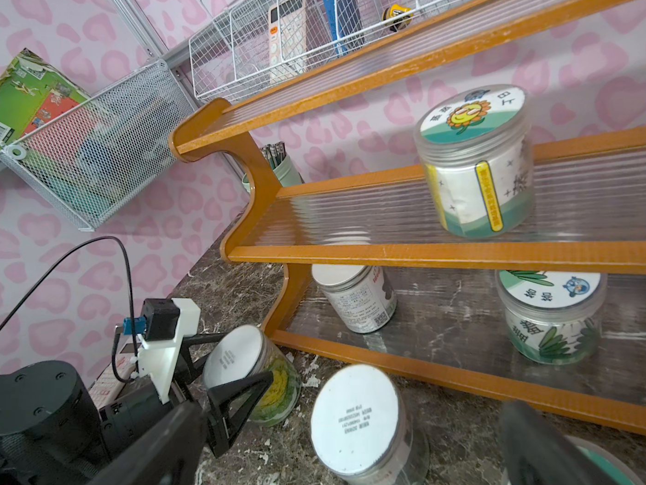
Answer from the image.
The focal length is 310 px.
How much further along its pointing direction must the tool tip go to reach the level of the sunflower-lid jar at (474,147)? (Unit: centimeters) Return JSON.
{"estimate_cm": 16.0}
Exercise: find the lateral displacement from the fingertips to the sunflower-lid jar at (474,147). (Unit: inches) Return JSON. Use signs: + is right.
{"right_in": 3.4}
